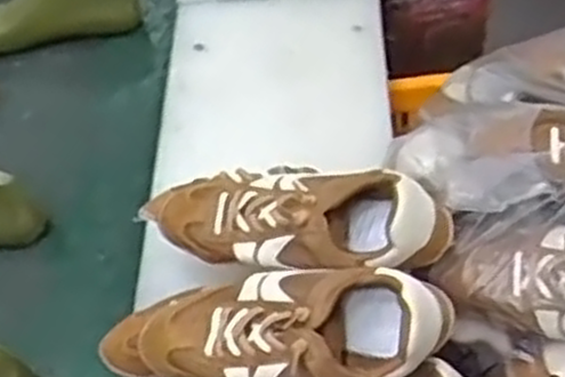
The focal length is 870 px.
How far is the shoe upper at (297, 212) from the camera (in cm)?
69.9
